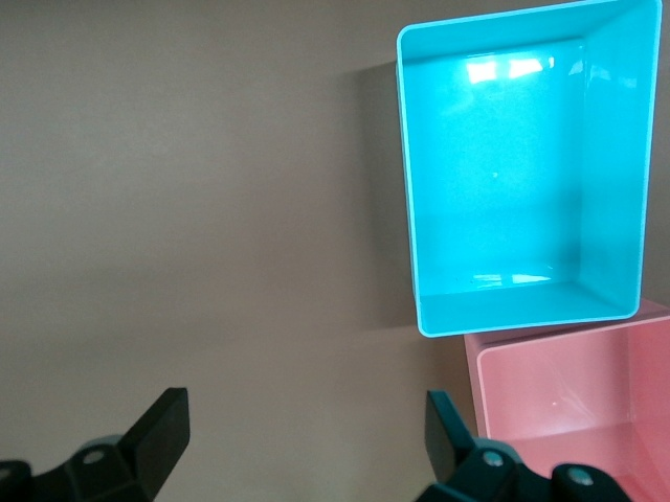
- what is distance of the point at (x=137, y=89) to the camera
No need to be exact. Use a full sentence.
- In camera coordinates, the point at (x=137, y=89) has a depth of 19 in.
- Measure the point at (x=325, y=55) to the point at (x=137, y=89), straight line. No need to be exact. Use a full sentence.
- Between the point at (x=325, y=55) and the point at (x=137, y=89), the distance is 9 in.
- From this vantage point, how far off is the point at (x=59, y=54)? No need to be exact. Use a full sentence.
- The range from the camera to the point at (x=59, y=54) is 19 in.
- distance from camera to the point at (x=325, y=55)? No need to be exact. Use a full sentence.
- The z-distance from the camera to the point at (x=325, y=55) is 19 in.
